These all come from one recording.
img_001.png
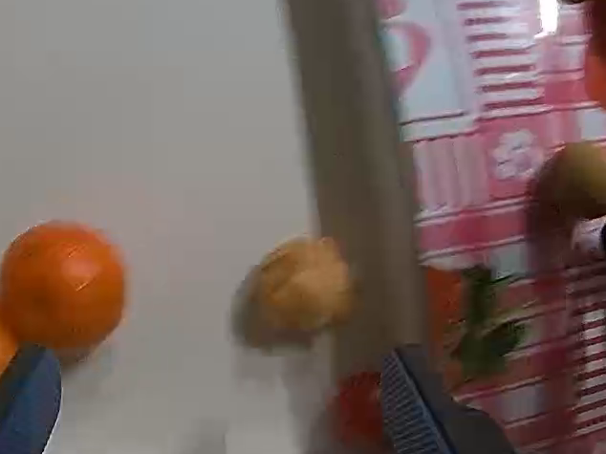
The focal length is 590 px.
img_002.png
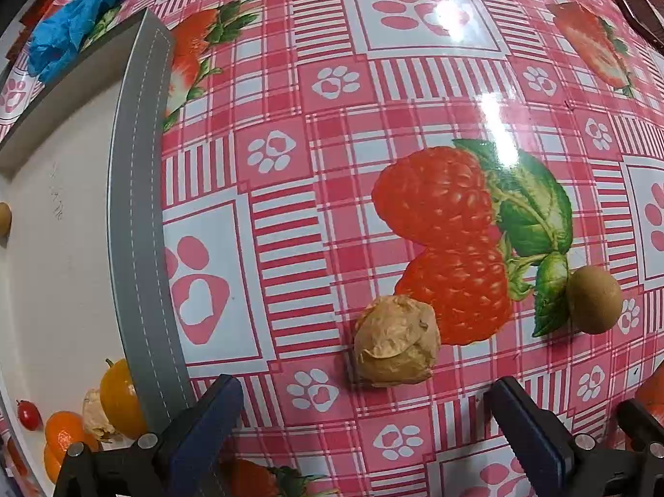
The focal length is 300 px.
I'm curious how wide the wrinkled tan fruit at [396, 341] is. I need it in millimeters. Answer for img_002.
It's about 29 millimeters across.
